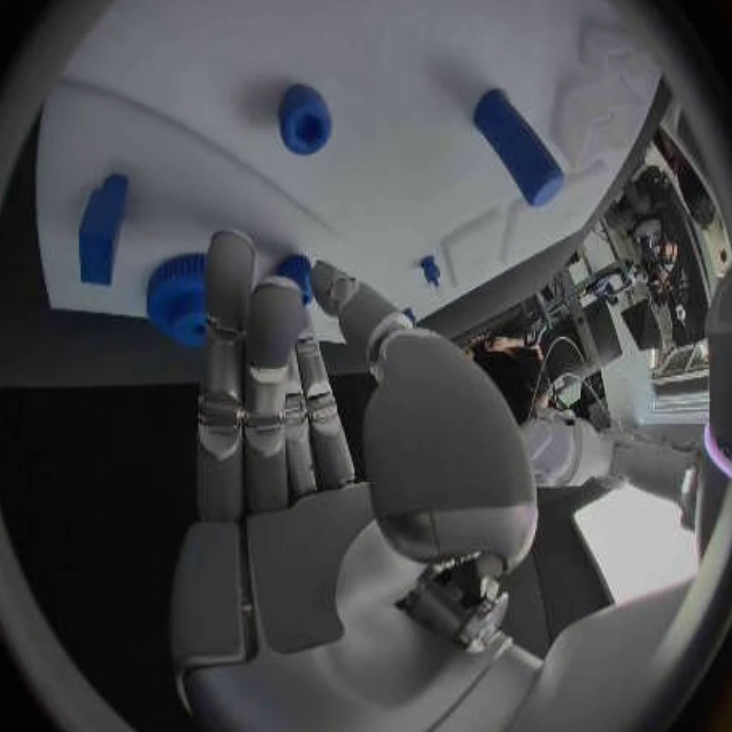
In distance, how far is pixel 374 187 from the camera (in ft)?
0.30

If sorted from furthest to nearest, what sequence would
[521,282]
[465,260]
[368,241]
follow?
[521,282]
[465,260]
[368,241]

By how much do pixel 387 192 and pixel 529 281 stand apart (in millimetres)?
445

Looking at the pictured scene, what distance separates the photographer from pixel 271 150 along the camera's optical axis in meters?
0.06

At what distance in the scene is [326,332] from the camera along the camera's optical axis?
24.4 cm

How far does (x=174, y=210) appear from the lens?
59mm

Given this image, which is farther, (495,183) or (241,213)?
(495,183)

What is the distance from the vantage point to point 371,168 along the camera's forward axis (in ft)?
0.26

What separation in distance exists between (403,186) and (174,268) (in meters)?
0.12

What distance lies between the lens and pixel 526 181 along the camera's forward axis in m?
0.06

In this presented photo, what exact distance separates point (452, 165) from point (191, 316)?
0.15m

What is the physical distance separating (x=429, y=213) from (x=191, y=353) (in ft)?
0.75

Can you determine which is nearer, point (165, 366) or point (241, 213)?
point (241, 213)

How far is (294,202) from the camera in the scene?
83 mm

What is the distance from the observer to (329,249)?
0.404 ft

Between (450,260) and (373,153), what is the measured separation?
132 mm

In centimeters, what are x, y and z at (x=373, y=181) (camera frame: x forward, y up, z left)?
(8.6, 6.8, -0.4)

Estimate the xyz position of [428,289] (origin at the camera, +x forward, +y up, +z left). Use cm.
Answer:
(23.5, 6.9, -7.0)

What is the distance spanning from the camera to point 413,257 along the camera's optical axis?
165mm

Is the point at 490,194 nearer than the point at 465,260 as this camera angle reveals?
Yes

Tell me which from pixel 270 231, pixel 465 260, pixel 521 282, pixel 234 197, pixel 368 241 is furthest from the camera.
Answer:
pixel 521 282

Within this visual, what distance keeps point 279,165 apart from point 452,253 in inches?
5.95

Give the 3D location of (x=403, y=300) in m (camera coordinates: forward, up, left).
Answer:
(0.241, 0.059, -0.043)
